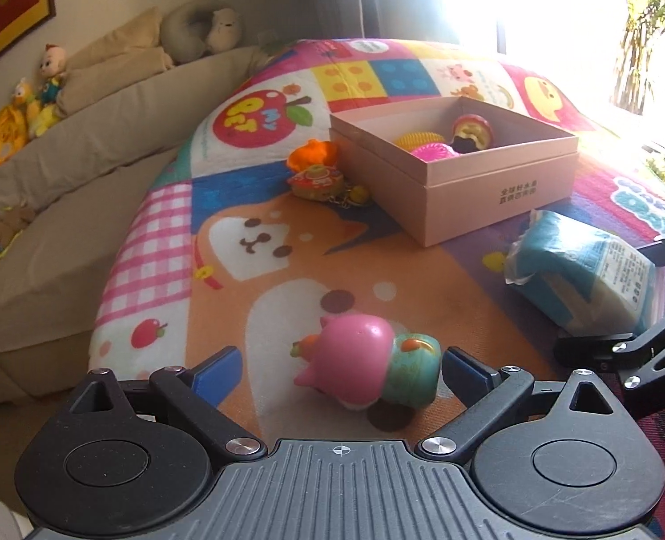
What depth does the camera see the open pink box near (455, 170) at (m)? Approx. 0.216 meters
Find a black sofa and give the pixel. I can't answer that: there isn't a black sofa in the photo.
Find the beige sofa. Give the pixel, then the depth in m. (73, 144), 0.871 meters
